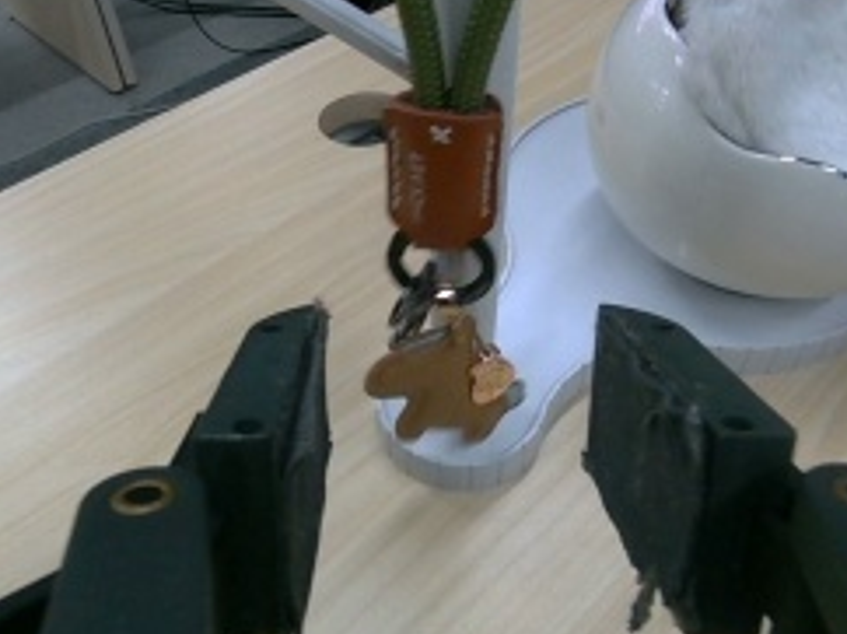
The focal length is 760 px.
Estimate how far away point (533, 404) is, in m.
0.255
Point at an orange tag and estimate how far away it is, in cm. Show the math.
Pixel: (442, 141)
Opposite edges: (390, 171), (495, 171)
Span in the image = 495 - 390 = 105 px
True span ≈ 2.3 cm
Distance from the camera = focal length · true span / span in the image = 760 · 2.3 / 105 = 16.6 cm
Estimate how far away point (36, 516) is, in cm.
24.9
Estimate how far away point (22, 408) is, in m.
0.279
